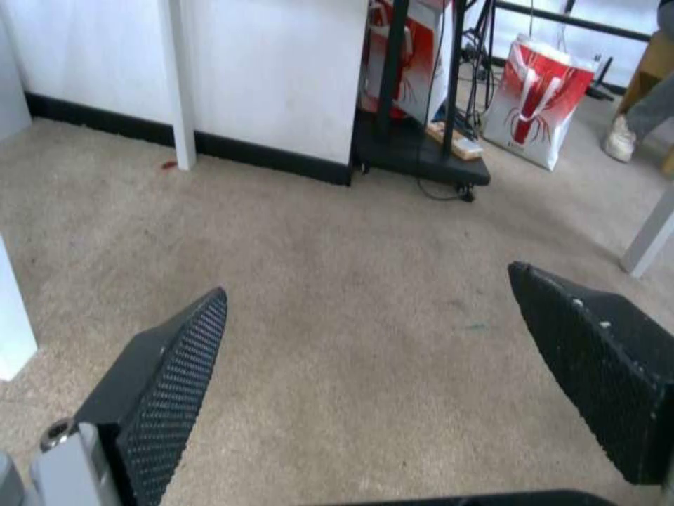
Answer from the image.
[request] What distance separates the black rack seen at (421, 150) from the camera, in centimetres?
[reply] Approximately 101.8 cm.
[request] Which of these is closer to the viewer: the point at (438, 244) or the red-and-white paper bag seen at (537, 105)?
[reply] The point at (438, 244) is closer to the camera.
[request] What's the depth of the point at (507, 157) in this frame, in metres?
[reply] The depth is 1.337 m.
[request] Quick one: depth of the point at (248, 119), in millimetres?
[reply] Its depth is about 903 mm.
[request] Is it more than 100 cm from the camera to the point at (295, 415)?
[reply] no
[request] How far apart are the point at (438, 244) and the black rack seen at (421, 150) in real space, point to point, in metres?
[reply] ~0.274 m
